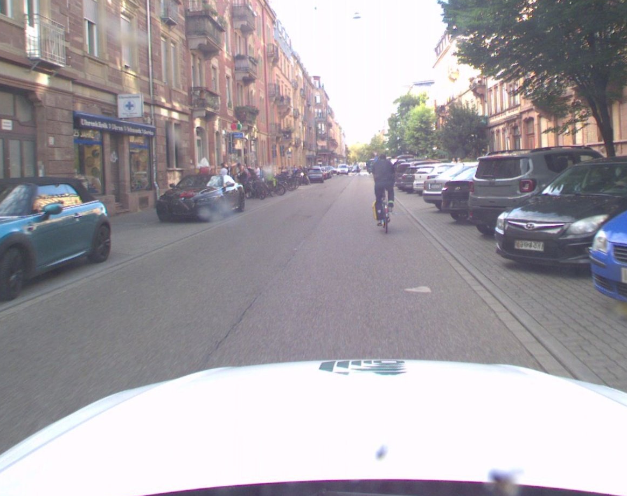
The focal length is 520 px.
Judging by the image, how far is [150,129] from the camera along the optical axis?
20.1 metres

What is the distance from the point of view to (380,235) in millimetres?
11666

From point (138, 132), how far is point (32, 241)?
13174mm

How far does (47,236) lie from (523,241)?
20.9 ft

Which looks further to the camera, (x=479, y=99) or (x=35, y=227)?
(x=479, y=99)

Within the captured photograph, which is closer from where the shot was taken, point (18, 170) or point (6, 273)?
point (6, 273)

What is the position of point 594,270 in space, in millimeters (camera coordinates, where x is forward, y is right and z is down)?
(4902, 2687, 207)

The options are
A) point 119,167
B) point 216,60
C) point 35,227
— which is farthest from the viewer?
point 216,60

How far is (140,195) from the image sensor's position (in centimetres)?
1971

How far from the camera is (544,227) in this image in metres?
6.57

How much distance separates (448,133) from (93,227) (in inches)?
1610

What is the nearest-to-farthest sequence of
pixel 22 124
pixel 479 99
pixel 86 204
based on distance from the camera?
pixel 86 204
pixel 22 124
pixel 479 99

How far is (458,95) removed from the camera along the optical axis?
5857cm

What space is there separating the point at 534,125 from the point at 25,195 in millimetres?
33156

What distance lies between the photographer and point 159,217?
692 inches

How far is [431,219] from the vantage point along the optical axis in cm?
1401

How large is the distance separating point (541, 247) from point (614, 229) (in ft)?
5.78

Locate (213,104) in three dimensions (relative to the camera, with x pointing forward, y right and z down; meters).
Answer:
(26.59, -5.18, -7.35)

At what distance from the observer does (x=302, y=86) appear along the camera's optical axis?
73.9 metres

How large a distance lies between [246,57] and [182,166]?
13.4 metres

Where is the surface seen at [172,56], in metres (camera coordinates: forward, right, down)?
(22.43, -6.21, -8.30)

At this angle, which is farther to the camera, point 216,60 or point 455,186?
point 216,60

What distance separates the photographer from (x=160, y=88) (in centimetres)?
2120
